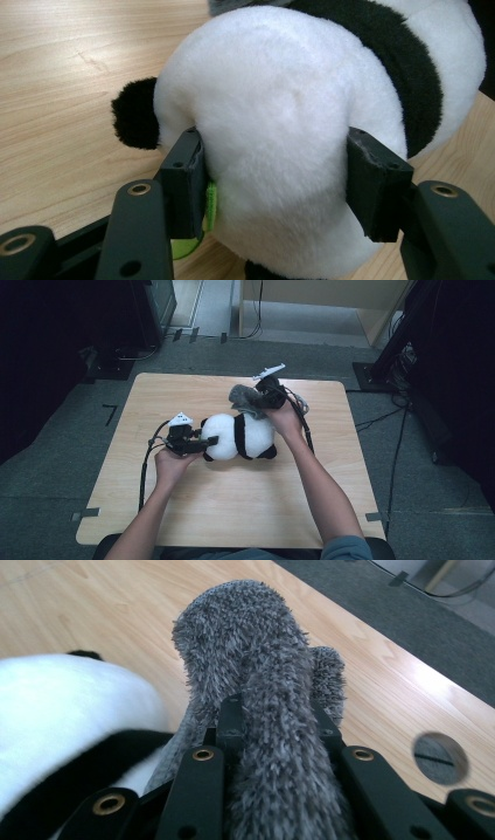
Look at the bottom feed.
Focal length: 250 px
Are the camera and the grey sock near <257, 665> less than 5 centimeters apart?

no

Compute the norm of the vector from the spot at pixel <14, 811> to the spot at pixel <145, 741>. Use cm.

5.6 centimeters

Please report the distance between the lens and the spot at pixel <14, 811>. Use cm.

10.3 centimeters

Tell me how far into the scene the spot at pixel <145, 741> sits, measured from the camera. Use cm.

11.6 centimeters

From where this photo was taken, how far away is the spot at pixel <316, 783>? Use cm.

6.3 centimeters

What depth would a depth sensor at the camera report for the spot at pixel <14, 659>? Use cm.

13.7 centimeters

Does the spot at pixel <249, 662> lie beyond 20 centimeters of the camera?

no

Tell me the distance between the camera and the spot at pixel <111, 586>. Use cm.

31.0 centimeters

